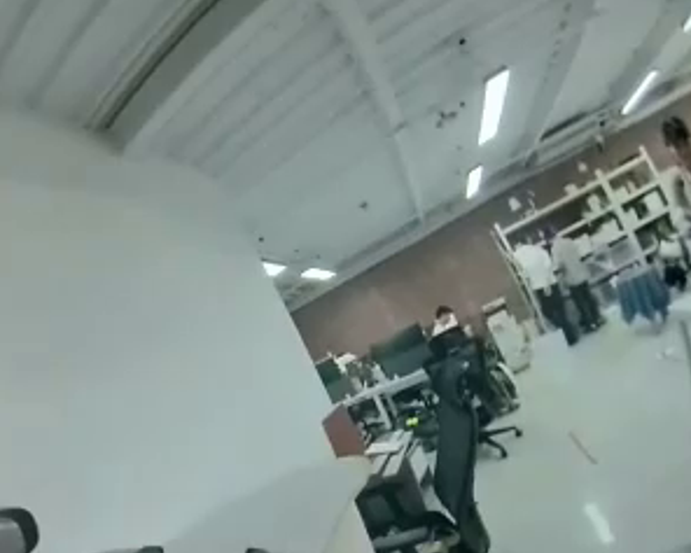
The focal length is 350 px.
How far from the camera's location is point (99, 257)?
1.069 meters

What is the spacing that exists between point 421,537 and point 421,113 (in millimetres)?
3301

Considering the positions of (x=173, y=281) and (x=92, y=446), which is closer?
(x=92, y=446)

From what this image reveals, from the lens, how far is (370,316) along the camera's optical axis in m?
6.096

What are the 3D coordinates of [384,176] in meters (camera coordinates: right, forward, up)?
(0.462, 4.401, 1.148)

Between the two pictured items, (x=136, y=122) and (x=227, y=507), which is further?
(x=136, y=122)

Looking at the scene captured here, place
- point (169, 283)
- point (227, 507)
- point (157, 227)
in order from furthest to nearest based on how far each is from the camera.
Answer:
point (157, 227) > point (169, 283) > point (227, 507)

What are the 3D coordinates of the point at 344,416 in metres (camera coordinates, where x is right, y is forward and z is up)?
(0.030, 2.293, -0.911)

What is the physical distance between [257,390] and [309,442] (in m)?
0.448

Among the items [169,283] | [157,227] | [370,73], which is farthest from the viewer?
[370,73]

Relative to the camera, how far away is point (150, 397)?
935 mm

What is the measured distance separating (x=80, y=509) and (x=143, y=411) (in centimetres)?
37.6

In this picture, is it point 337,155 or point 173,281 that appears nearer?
point 173,281

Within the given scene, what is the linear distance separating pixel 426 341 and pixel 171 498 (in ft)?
11.405

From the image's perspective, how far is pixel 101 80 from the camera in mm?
1347

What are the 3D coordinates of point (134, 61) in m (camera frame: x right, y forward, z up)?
(-0.839, 1.395, 1.047)

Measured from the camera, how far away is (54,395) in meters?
0.643

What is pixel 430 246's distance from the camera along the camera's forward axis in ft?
19.929

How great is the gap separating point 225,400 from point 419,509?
1193 millimetres

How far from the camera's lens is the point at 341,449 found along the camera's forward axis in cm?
199.6

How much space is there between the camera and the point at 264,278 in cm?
233.8

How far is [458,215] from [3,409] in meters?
6.288

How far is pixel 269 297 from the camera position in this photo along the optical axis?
2.241 meters
